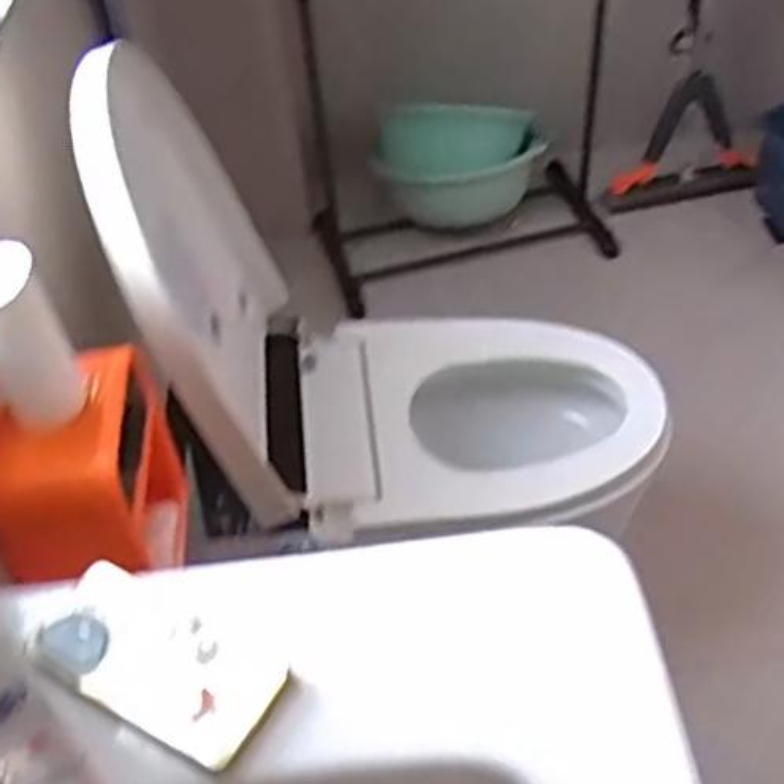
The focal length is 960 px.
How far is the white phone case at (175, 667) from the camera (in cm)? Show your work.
Endpoints: (75, 589), (270, 710)
Actual span ≈ 14.3 cm
Span in pixels = √((270 - 75)² + (710 - 589)²) = 229 px
Depth = focal length · actual span / span in pixels = 960 · 14.3 / 229 = 59.9 cm
